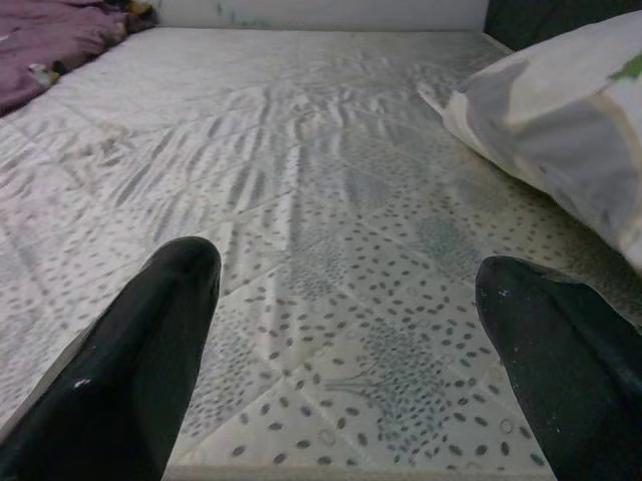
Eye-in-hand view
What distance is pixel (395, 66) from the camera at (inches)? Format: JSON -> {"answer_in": 39.8}
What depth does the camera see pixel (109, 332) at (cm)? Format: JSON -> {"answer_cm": 6.4}
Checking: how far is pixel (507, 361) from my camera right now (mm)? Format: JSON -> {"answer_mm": 89}
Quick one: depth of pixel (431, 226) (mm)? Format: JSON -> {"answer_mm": 480}
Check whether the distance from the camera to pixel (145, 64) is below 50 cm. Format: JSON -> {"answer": false}
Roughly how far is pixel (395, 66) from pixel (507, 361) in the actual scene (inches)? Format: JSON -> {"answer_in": 40.9}
